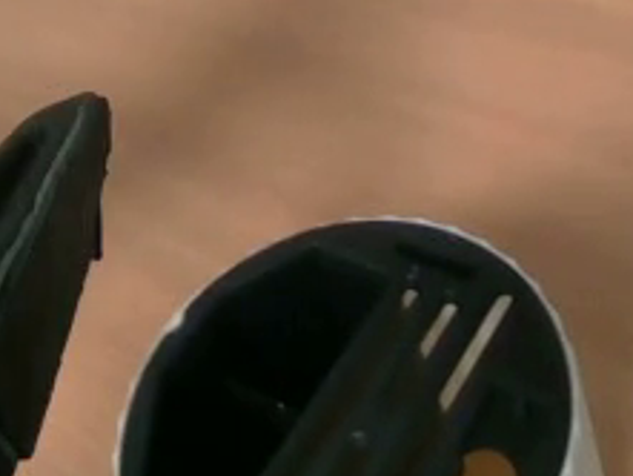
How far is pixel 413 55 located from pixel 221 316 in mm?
436

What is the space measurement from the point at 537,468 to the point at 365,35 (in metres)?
0.539

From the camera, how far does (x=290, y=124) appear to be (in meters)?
0.713

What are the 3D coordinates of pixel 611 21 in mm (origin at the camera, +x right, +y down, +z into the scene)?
(224, -164, 682)

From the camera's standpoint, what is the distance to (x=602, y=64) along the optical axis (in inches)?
25.87

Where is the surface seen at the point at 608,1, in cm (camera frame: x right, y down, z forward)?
(22.7, -18.3, 69.7)

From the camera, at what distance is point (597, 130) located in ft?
2.031

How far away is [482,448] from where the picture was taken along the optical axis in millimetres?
281

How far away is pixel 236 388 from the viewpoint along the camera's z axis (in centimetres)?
32.7

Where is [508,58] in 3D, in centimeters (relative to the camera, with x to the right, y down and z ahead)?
(14.5, -13.6, 69.0)

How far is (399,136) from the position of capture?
672 millimetres

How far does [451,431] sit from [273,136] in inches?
17.90

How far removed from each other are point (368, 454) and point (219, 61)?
0.554 metres

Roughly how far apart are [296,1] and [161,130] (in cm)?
17.0

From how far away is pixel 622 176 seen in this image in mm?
589

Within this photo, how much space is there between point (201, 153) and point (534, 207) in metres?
0.263

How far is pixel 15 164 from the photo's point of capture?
10.6 cm

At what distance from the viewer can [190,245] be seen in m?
0.665
